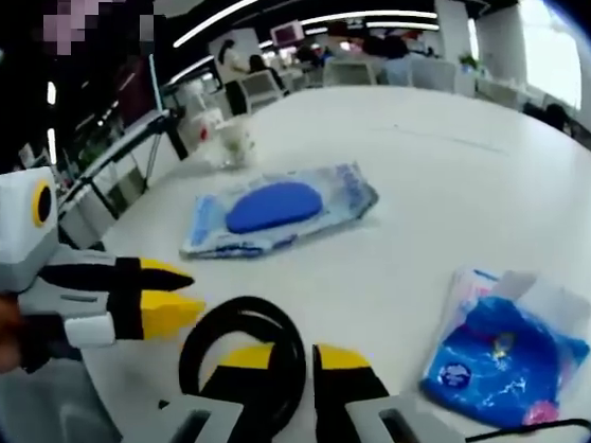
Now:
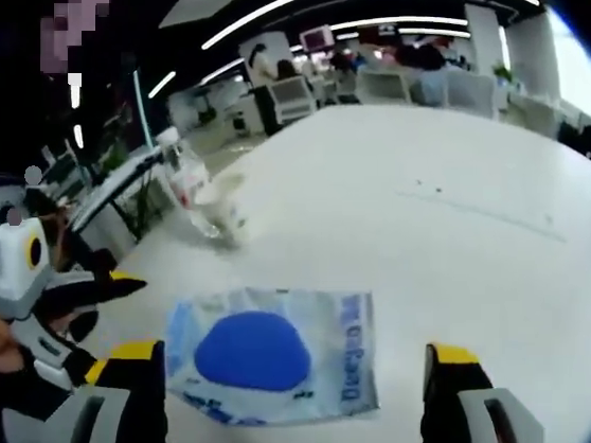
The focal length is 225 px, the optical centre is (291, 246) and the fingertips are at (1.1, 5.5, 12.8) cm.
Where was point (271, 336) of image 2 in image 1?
[289, 191]
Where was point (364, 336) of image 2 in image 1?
[356, 175]
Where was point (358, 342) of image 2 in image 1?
[353, 177]
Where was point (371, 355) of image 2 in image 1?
[364, 180]
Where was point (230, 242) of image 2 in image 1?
[241, 163]
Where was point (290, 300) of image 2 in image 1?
[298, 175]
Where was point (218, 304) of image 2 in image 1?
[241, 189]
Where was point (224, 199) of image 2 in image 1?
[240, 124]
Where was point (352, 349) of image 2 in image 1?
[350, 181]
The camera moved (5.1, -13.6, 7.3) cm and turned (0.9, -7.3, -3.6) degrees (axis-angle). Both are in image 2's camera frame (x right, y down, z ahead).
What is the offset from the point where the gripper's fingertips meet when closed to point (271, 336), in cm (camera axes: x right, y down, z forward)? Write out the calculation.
Match in image 1: (289, 191)
Lens distortion: small
With the camera's turn undone = (289, 191) rotated by (-0.9, 7.3, 3.6) degrees = (321, 195)
Parallax in y = 195 - 336 = -141 px
Pixels from centre = 195 - 246 = -51 px
Depth = (focal length * move down - pixels from centre * move ahead) / parallax = (225 * (-13.6) - (-51) * 7.3) / (-141) = (-3060 - (-372.3)) / (-141) = -2687.7 / (-141) = 19.1 cm
Right of the camera ~ -1.8 cm
Down from the camera ~ 8.1 cm
From the fingertips = (right, down, depth) - fingertips = (-1.8, 8.1, 19.1) - (1.1, 5.5, 12.8) = (-2.9, 2.6, 6.3) cm
Between the fingers? no
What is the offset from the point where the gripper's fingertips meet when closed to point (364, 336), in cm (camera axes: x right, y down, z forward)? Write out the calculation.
Match in image 1: (356, 175)
Lens distortion: too large to triangulate
Depth by eye ~ 15.0 cm
Right of the camera ~ 5.4 cm
Down from the camera ~ 6.6 cm
From the fingertips = (right, down, depth) - fingertips = (5.4, 6.6, 15.0) - (1.1, 5.5, 12.8) = (4.3, 1.1, 2.2) cm
Between the fingers? no
